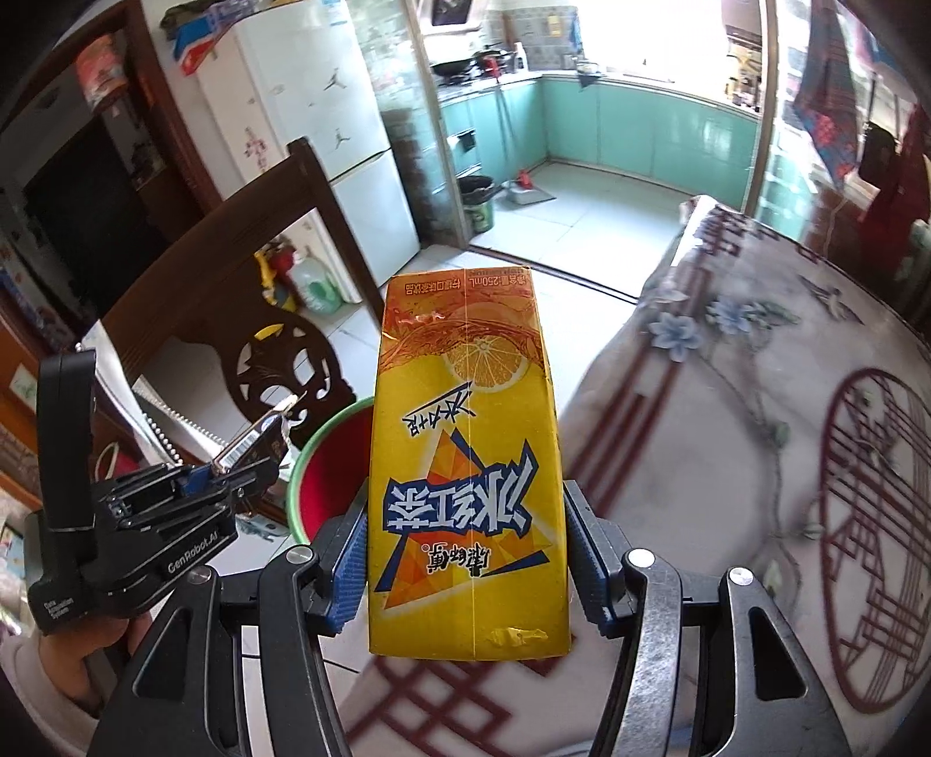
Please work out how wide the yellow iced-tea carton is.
around 54 mm
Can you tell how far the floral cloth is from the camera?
around 262 mm
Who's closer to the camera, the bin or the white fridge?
the bin
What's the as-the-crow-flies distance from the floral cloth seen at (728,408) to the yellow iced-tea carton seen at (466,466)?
around 288 mm
